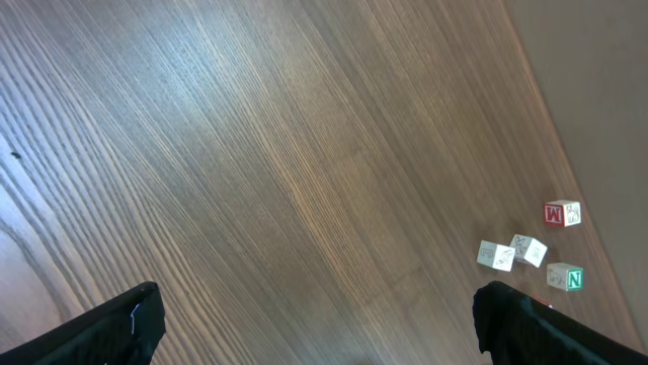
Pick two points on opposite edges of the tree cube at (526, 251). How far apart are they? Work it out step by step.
True span ≈ 3.4 cm
Edges: (523, 262), (531, 237)
Apparent span = sqrt((531 - 523)^2 + (262 - 237)^2) = 26 px
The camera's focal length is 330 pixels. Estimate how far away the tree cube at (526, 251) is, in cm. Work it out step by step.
Distance from the camera = focal length * true span / apparent span = 330 * 3.4 / 26 = 43.2 cm
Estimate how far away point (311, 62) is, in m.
0.37
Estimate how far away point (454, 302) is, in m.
0.43
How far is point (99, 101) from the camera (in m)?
0.31
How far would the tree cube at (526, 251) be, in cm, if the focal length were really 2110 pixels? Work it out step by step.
Distance from the camera = focal length * true span / apparent span = 2110 * 3.4 / 26 = 275.9 cm
